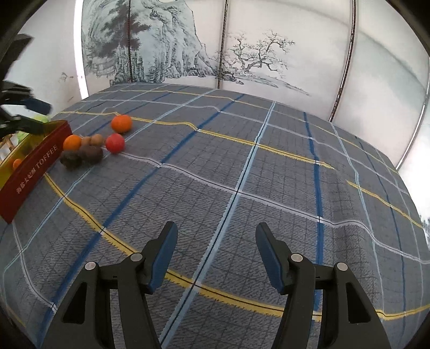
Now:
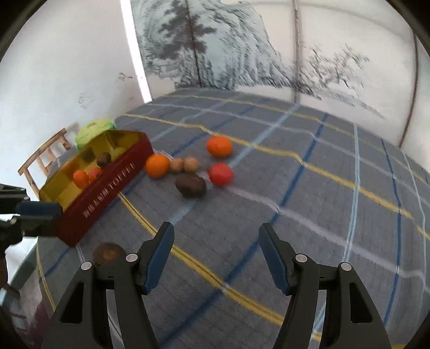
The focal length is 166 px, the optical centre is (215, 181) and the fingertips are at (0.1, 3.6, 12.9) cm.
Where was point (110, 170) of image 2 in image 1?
[35, 152]
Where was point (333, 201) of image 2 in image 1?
[223, 155]
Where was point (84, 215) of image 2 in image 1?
[17, 191]
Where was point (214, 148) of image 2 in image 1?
[116, 125]
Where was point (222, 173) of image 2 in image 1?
[114, 140]
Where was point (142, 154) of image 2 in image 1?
[62, 137]
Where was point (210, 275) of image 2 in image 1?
[89, 216]
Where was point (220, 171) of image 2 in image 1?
[112, 139]
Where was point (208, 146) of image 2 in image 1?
[112, 125]
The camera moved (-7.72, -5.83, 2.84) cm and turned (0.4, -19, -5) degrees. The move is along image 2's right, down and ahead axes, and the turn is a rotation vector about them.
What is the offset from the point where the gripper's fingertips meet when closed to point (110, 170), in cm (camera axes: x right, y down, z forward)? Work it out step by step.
Match in image 1: (35, 152)
Lens distortion: too large to triangulate
Estimated depth ≈ 21.4 cm
Right of the camera ≈ -15.8 cm
Down from the camera ≈ -1.7 cm
Offset = (right, down, depth) - fingertips = (-15.8, -1.7, 21.4) - (0.1, 3.6, 12.9) = (-15.9, -5.3, 8.5) cm
Is that point where the fingertips would close? no
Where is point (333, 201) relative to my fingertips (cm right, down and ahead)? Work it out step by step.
Match in image 1: (223, 155)
Lens distortion: too large to triangulate
Estimated depth ≈ 18.4 cm
Right of the camera ≈ 16.4 cm
Down from the camera ≈ 2.8 cm
Offset = (right, down, depth) - fingertips = (16.4, 2.8, 18.4) - (0.1, 3.6, 12.9) = (16.3, -0.8, 5.5) cm
Is that point where the fingertips would close? no
